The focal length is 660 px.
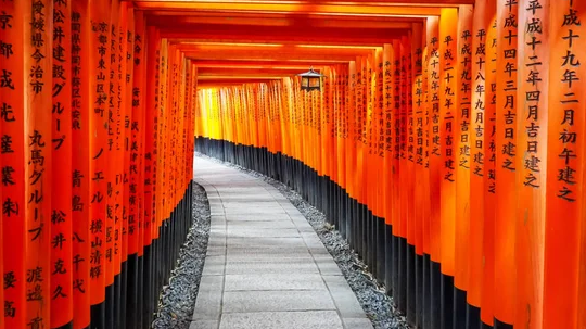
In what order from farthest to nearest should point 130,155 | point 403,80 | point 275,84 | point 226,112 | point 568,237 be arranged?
point 226,112
point 275,84
point 403,80
point 130,155
point 568,237

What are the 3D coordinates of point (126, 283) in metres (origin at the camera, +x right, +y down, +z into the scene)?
(-1.68, 1.21, 6.65)

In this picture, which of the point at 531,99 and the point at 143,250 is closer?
the point at 531,99

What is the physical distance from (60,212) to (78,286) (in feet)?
2.25

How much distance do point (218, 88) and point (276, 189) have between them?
9.33 m

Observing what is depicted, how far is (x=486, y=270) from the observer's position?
468cm

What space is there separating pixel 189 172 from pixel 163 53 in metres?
5.84

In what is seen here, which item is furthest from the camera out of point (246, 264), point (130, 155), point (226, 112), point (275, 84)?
point (226, 112)

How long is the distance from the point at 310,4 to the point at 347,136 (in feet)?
19.0

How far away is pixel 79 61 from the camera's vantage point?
4.56 metres

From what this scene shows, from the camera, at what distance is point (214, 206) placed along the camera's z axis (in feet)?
55.4

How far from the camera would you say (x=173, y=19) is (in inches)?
294

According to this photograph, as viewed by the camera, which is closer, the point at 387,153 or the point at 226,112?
the point at 387,153

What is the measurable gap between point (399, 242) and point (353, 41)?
2551mm

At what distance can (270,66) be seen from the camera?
44.6 ft

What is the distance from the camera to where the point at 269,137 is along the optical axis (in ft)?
74.4

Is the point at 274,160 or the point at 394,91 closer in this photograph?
the point at 394,91

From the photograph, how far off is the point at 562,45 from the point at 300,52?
285 inches

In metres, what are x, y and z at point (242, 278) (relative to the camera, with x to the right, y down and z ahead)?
(-0.75, 1.69, 9.76)

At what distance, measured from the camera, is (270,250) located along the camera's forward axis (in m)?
11.7

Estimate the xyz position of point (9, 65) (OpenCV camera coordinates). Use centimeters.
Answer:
(-138, -48, 320)

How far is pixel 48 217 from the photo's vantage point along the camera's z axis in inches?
149

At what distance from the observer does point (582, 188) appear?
290 centimetres
